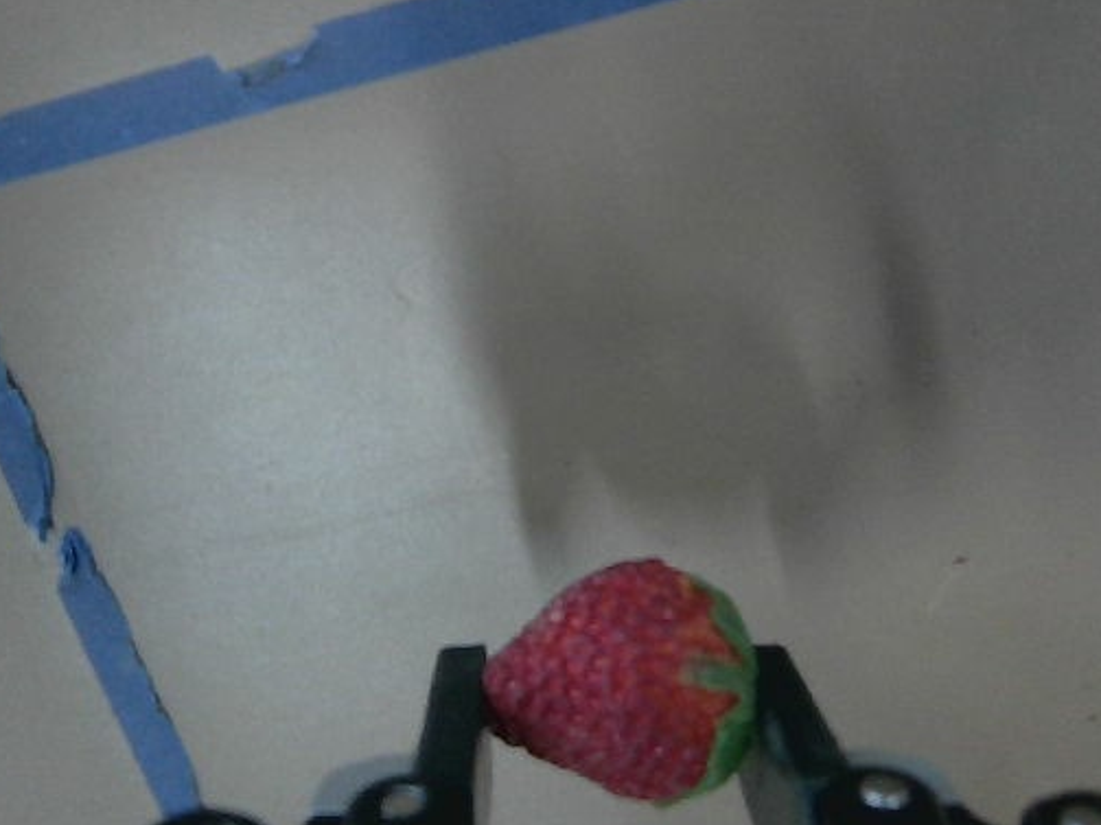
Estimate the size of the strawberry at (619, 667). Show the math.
Physical size ≈ 3.3 cm
Endpoints: (529, 625), (751, 729)
Size in pixels = sqrt((751 - 529)^2 + (729 - 625)^2) = 245 px
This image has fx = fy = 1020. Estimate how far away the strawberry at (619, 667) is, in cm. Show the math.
Depth = focal length * physical size / size in pixels = 1020 * 3.3 / 245 = 13.7 cm
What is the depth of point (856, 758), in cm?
19.3
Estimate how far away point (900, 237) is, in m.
0.161
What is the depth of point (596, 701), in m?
0.133
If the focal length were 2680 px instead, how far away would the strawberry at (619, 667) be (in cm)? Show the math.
Depth = focal length * physical size / size in pixels = 2680 * 3.3 / 245 = 36.1 cm
